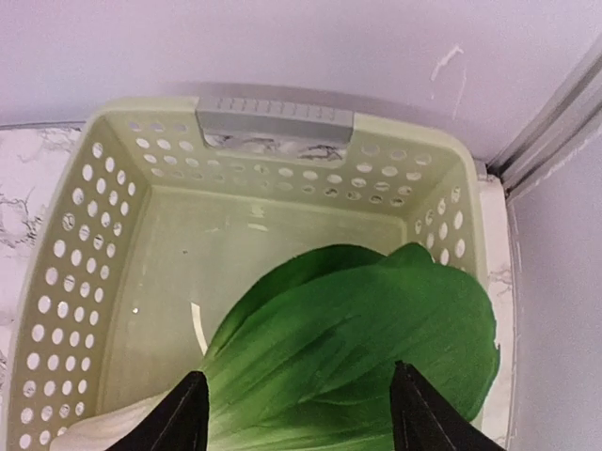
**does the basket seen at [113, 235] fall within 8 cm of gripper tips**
No

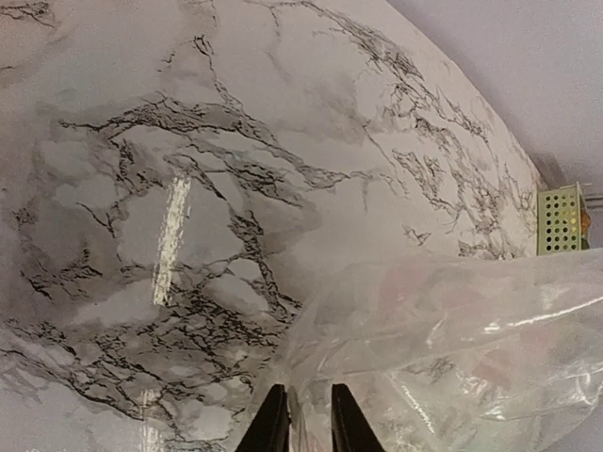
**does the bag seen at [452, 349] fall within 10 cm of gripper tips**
No

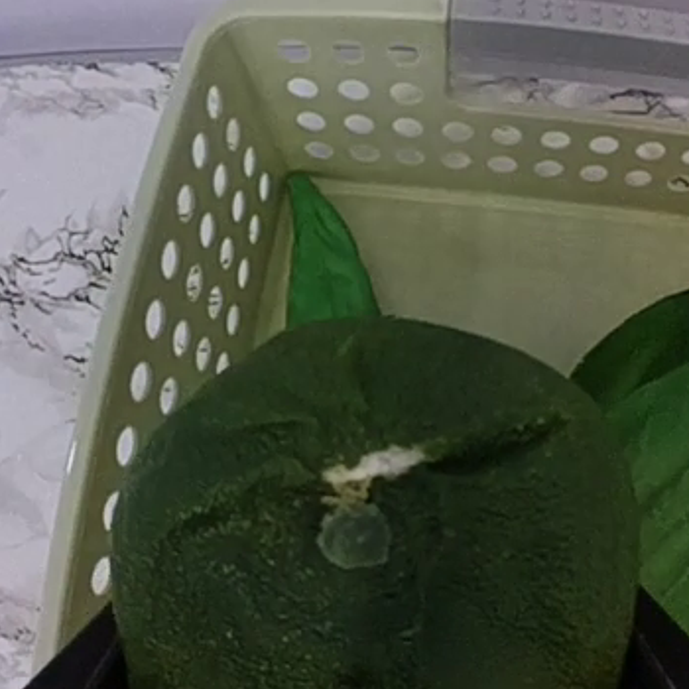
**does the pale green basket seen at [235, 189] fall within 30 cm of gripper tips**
Yes

